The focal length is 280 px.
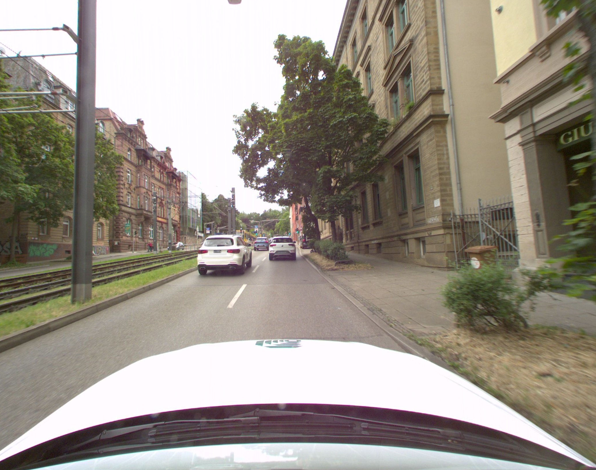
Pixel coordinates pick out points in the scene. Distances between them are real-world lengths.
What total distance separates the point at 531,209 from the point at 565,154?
1410 mm

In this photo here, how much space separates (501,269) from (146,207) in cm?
5059

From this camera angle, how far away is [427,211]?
10.6m

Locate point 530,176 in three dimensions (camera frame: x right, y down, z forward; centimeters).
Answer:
(489, -123, 640)

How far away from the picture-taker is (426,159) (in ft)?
34.6

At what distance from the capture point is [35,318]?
466 cm

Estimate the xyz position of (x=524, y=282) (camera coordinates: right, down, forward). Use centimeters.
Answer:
(291, 61, 389)

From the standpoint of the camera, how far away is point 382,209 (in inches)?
596

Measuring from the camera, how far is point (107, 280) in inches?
370

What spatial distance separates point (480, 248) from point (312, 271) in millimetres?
6609

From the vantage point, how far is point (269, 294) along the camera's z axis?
24.3 ft

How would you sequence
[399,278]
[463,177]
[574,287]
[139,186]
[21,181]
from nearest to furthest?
1. [574,287]
2. [399,278]
3. [463,177]
4. [21,181]
5. [139,186]

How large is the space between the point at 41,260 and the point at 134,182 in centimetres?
2233

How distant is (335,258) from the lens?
1261cm

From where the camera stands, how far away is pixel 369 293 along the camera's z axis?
7112 mm

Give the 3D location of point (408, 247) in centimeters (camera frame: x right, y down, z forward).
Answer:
(466, 51, 1244)

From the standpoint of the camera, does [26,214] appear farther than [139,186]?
No

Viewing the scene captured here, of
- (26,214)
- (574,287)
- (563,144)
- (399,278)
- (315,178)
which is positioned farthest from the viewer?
(26,214)

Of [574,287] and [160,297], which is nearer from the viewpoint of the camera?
[574,287]

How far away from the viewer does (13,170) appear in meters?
15.3

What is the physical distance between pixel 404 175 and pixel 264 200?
34.8ft

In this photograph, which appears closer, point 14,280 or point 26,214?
point 14,280

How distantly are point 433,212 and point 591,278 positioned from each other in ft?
26.9
